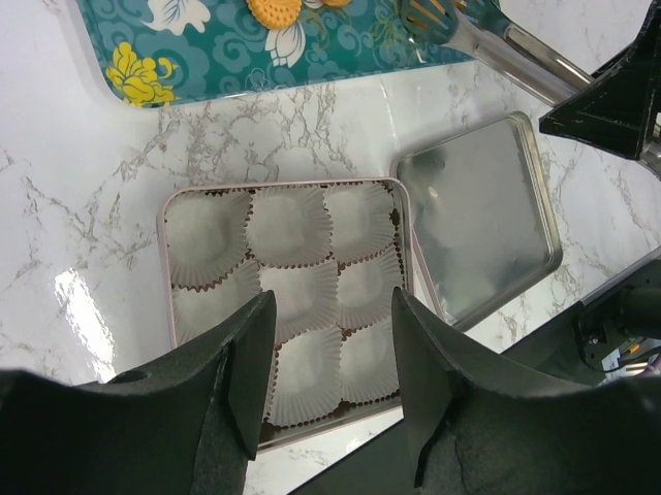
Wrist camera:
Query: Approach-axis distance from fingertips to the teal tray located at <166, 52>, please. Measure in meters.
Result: Roughly 0.213 meters
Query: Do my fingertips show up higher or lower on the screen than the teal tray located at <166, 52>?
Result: Lower
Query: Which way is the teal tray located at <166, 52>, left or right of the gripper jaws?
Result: Left
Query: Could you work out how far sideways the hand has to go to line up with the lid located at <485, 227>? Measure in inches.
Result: 6.3 inches right
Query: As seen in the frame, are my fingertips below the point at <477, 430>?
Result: No
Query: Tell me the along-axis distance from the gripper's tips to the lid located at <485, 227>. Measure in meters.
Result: Roughly 0.208 meters
